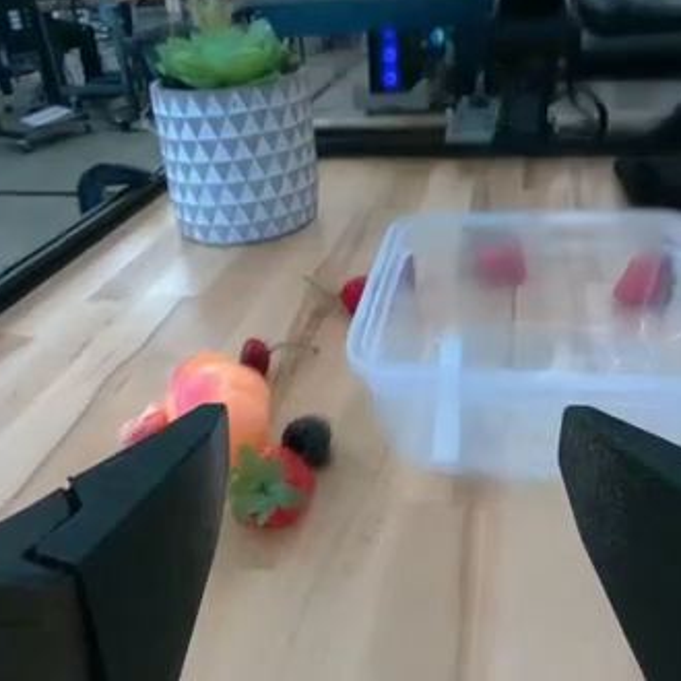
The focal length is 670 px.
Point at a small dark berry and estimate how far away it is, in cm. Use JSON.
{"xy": [304, 440], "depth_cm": 32.3}
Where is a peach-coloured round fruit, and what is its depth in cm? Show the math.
Pixel: (213, 380)
Edges: (175, 369), (270, 435)
Size in pixels = √((270 - 175)² + (435 - 369)²) = 116 px
Physical size ≈ 5.9 cm
Depth = focal length · physical size / size in pixels = 670 · 5.9 / 116 = 34.1 cm
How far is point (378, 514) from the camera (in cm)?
28.9
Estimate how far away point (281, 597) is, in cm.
26.0
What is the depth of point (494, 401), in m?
0.253
